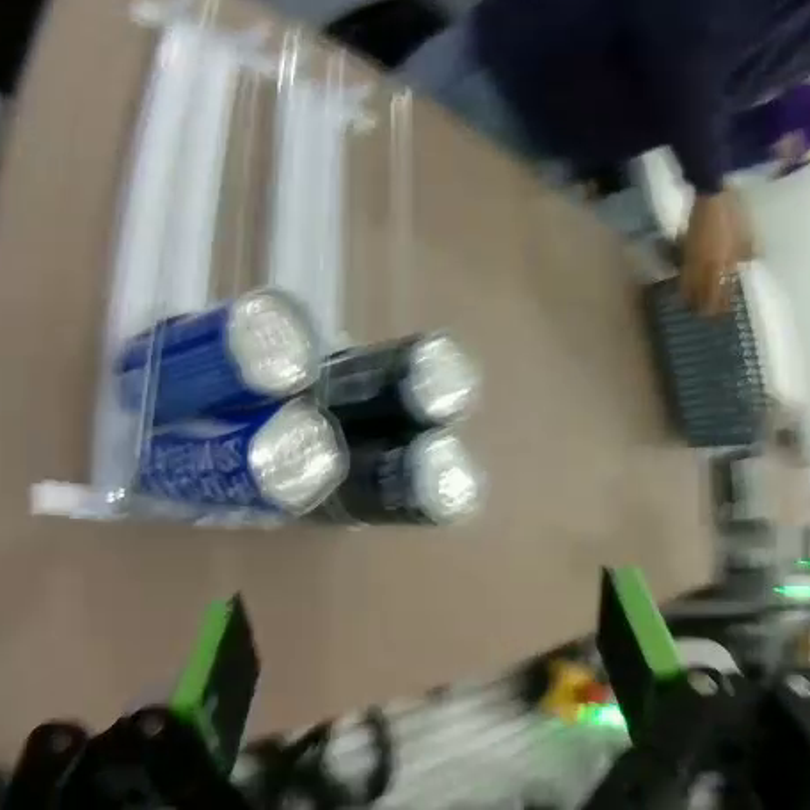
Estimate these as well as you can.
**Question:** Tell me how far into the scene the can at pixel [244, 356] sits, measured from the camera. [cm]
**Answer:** About 26.9 centimetres.

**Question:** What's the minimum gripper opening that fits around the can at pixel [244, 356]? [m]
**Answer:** Around 0.048 metres across.

